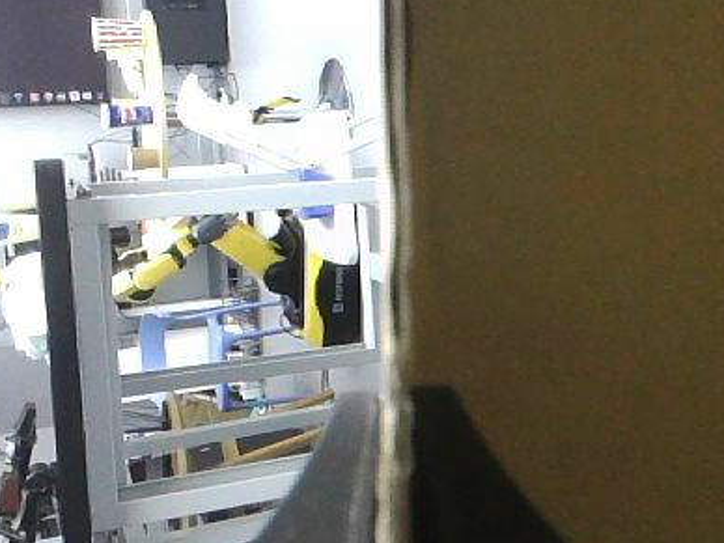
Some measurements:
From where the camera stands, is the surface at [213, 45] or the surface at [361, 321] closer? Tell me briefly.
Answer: The closer one is the surface at [361, 321].
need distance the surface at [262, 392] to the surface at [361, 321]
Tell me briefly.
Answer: Close to 1.58 meters.
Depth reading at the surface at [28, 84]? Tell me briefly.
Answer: Around 5.68 meters.
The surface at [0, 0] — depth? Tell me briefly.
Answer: 5.54 meters from the camera.
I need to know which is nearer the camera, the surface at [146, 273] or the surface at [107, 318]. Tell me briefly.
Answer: Should be the surface at [107, 318].
